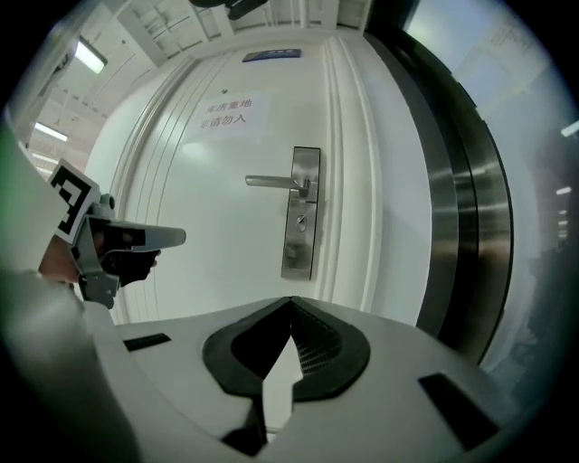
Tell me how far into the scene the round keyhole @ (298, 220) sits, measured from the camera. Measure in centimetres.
30.6

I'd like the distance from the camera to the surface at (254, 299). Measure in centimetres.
30.6

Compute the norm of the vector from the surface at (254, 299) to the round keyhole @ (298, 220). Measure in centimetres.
22.0

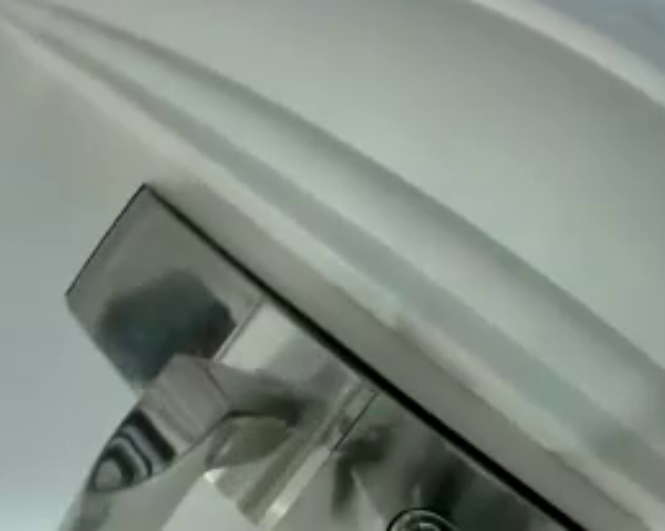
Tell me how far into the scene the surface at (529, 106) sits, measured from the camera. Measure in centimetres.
10.4

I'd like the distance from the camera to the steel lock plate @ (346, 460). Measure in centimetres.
11.5

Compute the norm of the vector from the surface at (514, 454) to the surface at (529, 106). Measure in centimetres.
10.9

